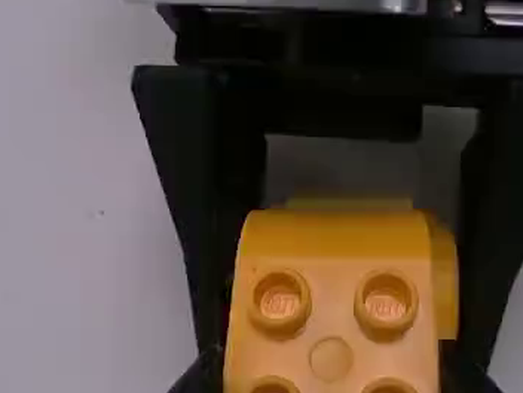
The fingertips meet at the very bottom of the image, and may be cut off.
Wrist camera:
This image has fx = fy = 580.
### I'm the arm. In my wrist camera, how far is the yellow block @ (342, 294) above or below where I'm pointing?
up by 1.3 cm

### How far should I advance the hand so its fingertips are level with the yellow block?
about 0.5 cm

